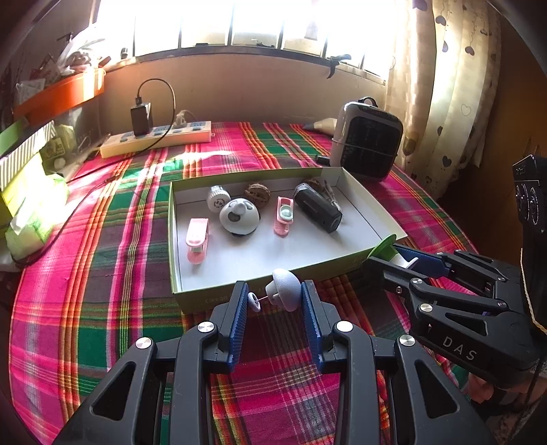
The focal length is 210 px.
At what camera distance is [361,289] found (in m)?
0.19

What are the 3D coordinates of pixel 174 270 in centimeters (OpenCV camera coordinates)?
(-7.9, 3.0, 15.3)

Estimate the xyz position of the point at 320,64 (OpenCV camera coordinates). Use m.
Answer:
(0.138, -0.494, 0.463)

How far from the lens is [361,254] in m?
0.18

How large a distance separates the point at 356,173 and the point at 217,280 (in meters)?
0.28

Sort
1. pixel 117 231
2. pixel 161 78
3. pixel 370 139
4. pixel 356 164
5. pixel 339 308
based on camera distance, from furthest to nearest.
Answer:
pixel 161 78, pixel 356 164, pixel 370 139, pixel 117 231, pixel 339 308

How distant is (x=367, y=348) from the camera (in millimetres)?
63

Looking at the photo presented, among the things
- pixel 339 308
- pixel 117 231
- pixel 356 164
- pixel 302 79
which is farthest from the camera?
pixel 302 79

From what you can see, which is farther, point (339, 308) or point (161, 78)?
point (161, 78)

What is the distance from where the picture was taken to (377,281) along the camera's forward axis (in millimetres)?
136

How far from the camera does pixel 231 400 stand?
11.3cm

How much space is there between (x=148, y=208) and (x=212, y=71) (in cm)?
44.9

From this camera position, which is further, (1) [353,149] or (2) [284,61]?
(2) [284,61]

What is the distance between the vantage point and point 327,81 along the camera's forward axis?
50.2 cm

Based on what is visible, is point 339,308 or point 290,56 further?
point 290,56

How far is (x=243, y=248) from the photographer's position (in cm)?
20.9

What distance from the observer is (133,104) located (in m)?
0.41

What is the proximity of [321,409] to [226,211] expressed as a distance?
0.20 meters

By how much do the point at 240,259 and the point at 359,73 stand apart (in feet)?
2.26

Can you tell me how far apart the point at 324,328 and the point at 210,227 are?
6.95 inches

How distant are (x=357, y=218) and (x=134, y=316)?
10.96 inches

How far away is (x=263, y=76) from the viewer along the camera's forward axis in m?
0.47

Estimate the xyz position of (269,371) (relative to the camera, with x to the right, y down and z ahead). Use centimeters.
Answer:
(-0.3, 10.3, 13.3)
